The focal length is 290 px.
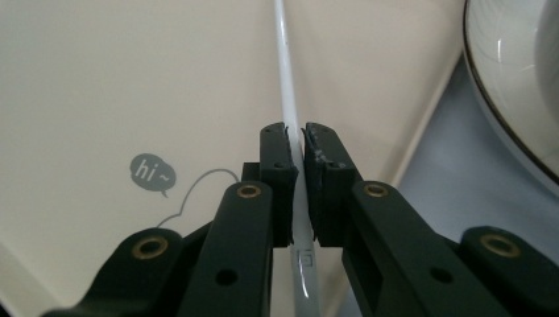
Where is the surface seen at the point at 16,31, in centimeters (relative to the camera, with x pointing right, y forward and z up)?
(-20.9, 22.7, 10.1)

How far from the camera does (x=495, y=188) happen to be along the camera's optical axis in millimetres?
115

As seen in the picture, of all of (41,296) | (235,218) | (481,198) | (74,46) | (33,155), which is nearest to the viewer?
(235,218)

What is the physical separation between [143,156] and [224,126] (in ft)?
0.156

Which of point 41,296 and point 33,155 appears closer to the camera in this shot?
point 41,296

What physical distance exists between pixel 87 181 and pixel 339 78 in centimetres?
14.4

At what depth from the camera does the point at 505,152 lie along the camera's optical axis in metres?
0.119

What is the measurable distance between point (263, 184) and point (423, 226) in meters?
0.041

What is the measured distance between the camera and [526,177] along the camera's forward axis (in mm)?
114

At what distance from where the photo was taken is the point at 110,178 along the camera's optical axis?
15.2 cm

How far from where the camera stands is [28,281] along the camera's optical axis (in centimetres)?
14.0

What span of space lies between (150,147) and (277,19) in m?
0.101

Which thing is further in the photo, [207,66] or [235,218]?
[207,66]

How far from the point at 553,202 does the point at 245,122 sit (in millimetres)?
131

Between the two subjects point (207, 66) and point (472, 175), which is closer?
point (472, 175)

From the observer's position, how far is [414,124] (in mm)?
123

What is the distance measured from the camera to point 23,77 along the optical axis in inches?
7.99

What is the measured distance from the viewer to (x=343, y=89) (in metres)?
0.140

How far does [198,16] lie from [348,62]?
0.346 feet

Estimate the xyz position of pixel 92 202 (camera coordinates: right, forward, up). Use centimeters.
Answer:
(-9.7, 14.9, -2.3)

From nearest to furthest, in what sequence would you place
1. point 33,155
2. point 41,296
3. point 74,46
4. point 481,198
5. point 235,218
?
point 235,218 → point 481,198 → point 41,296 → point 33,155 → point 74,46

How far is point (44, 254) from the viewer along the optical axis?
144 millimetres

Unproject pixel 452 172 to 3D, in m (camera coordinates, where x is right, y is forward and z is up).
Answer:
(0.074, 0.122, -0.006)
